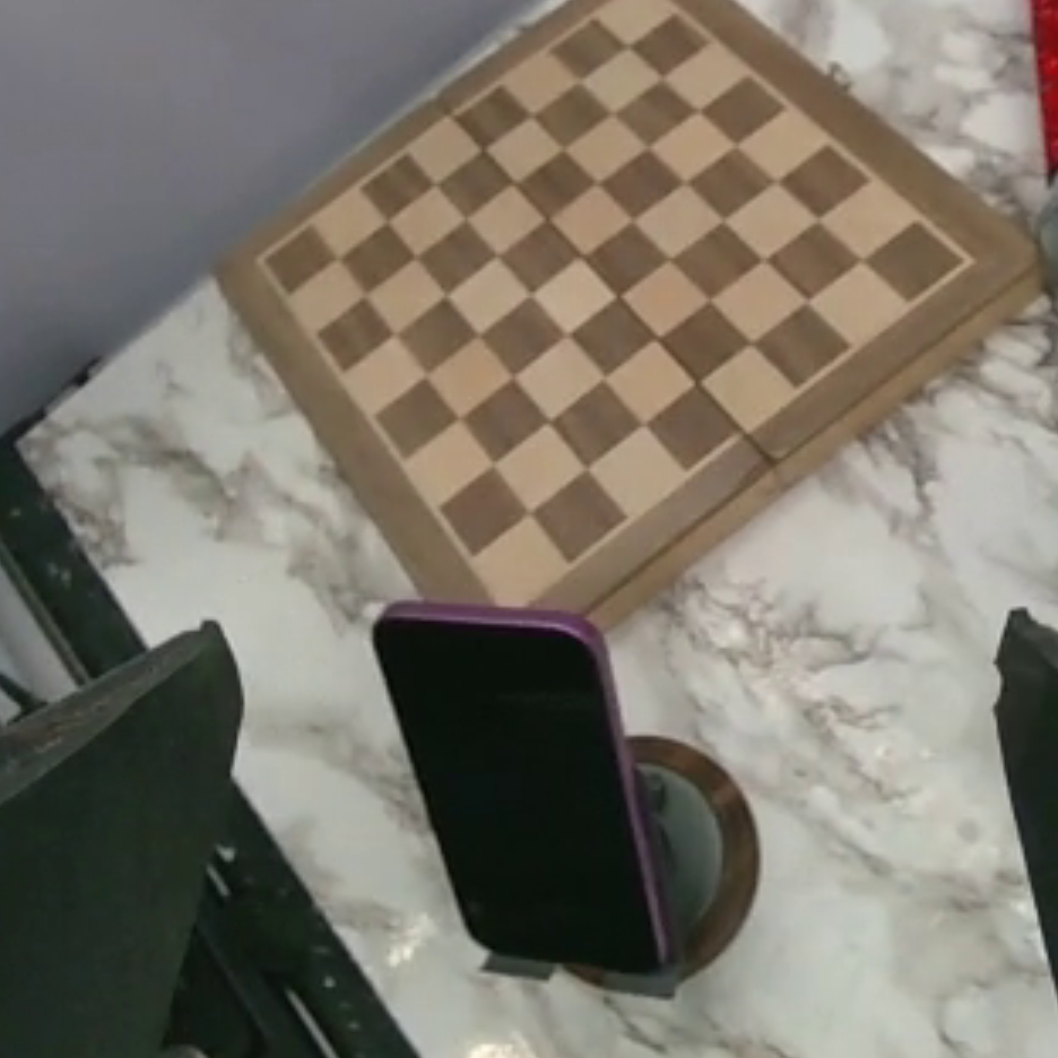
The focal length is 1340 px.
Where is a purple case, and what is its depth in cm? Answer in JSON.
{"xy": [571, 625], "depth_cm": 36.3}
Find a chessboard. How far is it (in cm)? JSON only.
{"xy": [639, 269], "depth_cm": 59.7}
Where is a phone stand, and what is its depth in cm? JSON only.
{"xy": [700, 815], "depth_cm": 48.3}
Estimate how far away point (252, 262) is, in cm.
66.2
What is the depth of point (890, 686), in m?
0.508
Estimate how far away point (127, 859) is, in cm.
12.0
